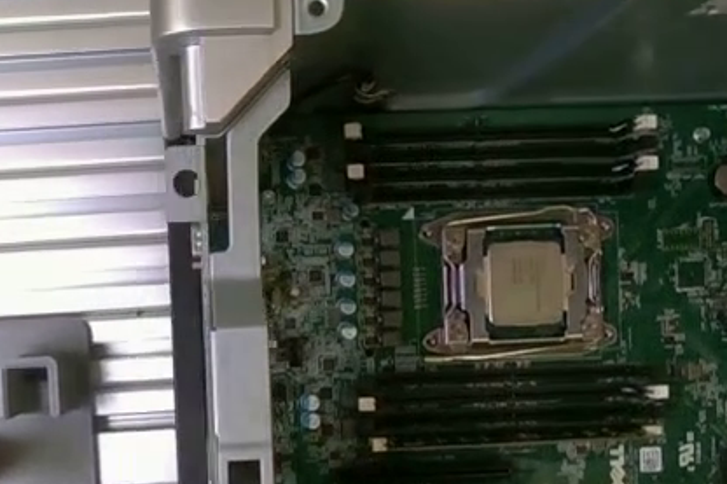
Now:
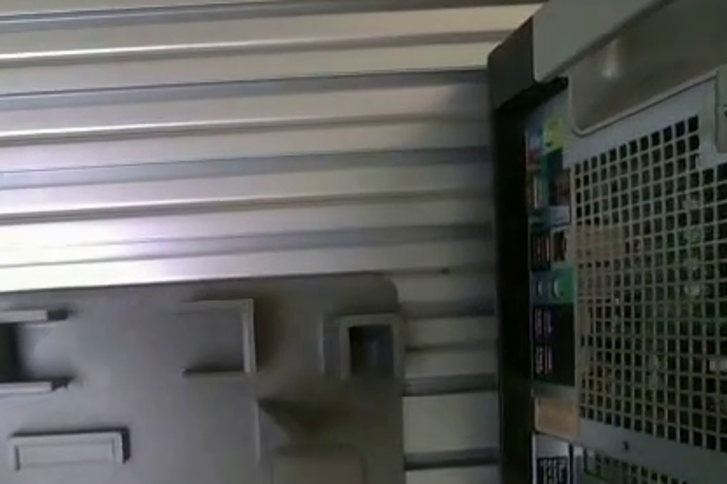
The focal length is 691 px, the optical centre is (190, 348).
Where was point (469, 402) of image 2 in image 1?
[165, 437]
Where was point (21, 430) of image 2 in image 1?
out of view
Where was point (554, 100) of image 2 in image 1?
hidden
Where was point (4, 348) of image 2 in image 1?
out of view
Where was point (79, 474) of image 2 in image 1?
out of view
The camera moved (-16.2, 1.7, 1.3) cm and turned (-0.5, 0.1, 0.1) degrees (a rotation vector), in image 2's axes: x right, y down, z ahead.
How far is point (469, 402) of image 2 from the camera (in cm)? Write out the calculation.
Same point in image 1: (165, 437)
Lens distortion: small
Corrected for the turn = (165, 437) rotated by (0.5, -0.1, -0.1) degrees = (164, 431)
Disparity in x = 164 - 469 = -305 px
Pixels from centre = 164 - 190 = -26 px
Depth = (focal length * move right - pixels from centre * move ahead) / disparity = (691 * (-16.2) - (-26) * 1.3) / (-305) = (-11194.2 - (-33.8)) / (-305) = -11160.4 / (-305) = 36.6 cm
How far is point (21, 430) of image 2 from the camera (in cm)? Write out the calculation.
Same point in image 1: out of view, so can't triangulate
Depth by eye ~ 35.1 cm
